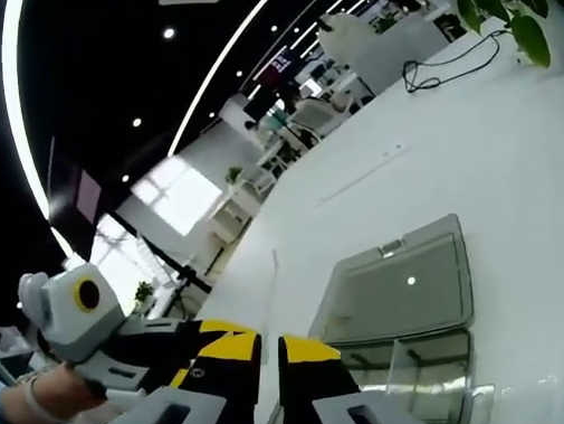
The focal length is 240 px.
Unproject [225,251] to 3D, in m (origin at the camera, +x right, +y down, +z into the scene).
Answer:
(-1.189, 0.811, 4.800)

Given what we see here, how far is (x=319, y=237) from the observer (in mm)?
446

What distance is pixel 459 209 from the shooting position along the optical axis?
21.4 cm

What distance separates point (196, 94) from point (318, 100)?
131.81 inches

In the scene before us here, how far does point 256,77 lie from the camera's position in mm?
2441

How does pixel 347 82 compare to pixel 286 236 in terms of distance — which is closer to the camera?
pixel 286 236

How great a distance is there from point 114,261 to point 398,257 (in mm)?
4958

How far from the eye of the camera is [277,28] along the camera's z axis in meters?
3.912

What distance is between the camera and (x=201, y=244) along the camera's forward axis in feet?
15.591

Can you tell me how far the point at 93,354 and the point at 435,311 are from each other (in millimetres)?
265

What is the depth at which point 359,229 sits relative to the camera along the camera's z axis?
1.182 ft

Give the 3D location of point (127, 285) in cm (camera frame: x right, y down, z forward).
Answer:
(-295.6, 137.5, 368.9)

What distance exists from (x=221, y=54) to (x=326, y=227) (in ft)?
13.510

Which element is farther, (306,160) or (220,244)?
(220,244)

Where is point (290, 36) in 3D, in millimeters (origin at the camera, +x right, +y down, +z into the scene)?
(267, -4131, 4443)

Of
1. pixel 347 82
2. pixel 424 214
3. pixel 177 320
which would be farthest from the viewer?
pixel 347 82

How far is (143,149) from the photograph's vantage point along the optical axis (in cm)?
415.5

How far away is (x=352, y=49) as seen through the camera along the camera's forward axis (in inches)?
63.87

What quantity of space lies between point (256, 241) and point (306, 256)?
373 millimetres

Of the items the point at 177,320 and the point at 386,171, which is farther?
the point at 386,171

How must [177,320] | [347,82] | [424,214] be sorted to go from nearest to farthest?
[177,320], [424,214], [347,82]

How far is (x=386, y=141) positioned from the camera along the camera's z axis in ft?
1.635

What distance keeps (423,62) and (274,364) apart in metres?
1.119
